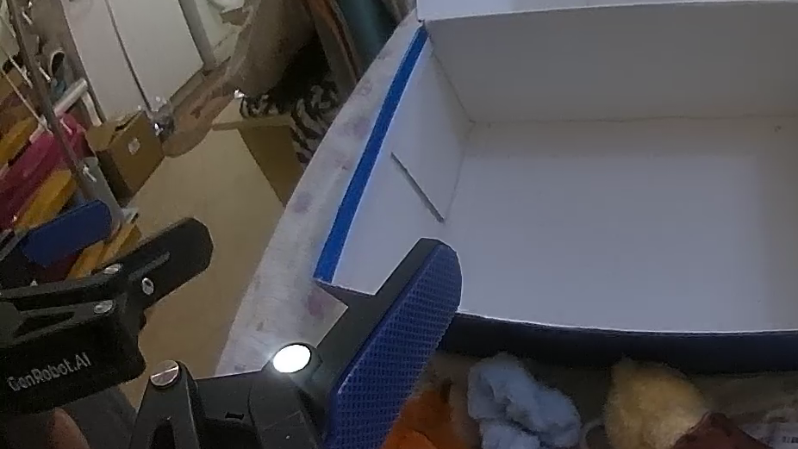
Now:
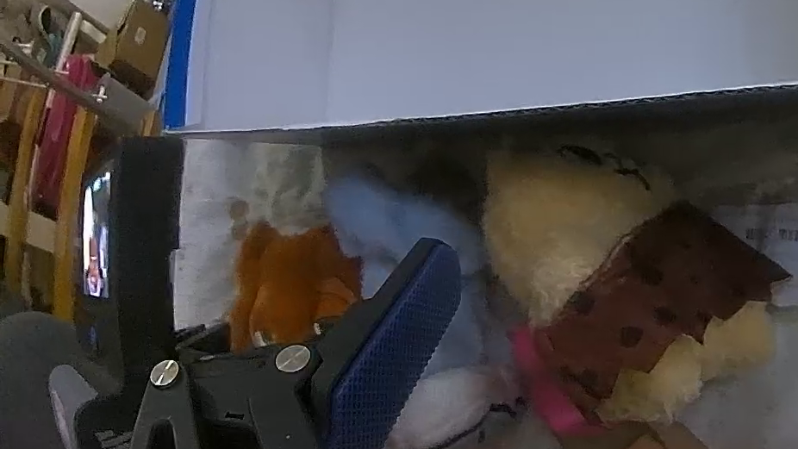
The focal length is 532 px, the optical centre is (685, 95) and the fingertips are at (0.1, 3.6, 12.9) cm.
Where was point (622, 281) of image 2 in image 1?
[711, 429]
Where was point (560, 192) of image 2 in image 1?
[671, 386]
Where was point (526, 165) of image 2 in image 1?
[648, 369]
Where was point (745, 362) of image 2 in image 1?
out of view
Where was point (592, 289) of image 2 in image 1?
[694, 433]
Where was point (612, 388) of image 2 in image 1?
out of view
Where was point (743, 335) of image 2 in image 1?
out of view
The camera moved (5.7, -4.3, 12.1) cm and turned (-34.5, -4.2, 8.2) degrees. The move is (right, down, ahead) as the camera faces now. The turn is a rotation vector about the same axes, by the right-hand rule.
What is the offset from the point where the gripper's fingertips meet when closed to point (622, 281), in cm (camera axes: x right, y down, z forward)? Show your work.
In image 1: (711, 429)
Lens distortion: too large to triangulate
Depth: about 12.9 cm
Right of the camera: about -1.6 cm
Down from the camera: about 4.7 cm
From the fingertips = (right, down, depth) - fingertips = (-1.6, 4.7, 12.9) - (0.1, 3.6, 12.9) = (-1.7, 1.1, 0.0) cm
Between the fingers? maybe
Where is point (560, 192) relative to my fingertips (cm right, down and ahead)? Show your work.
In image 1: (671, 386)
Lens distortion: large, but it has little effect on this depth
Corrected for the turn = (671, 386) rotated by (34.5, 4.2, -8.2) degrees = (725, 38)
Shift in x = 725 - 560 = 165 px
Pixels from centre = 725 - 685 = 40 px
Depth = (focal length * move right - pixels from centre * move ahead) / shift = (532 * 5.7 - 40 * 12.1) / 165 = (3032.4 - 484) / 165 = 2548.4 / 165 = 15.4 cm
Right of the camera: about -3.8 cm
Down from the camera: about 2.9 cm
From the fingertips = (right, down, depth) - fingertips = (-3.8, 2.9, 15.4) - (0.1, 3.6, 12.9) = (-3.9, -0.7, 2.5) cm
Between the fingers? no
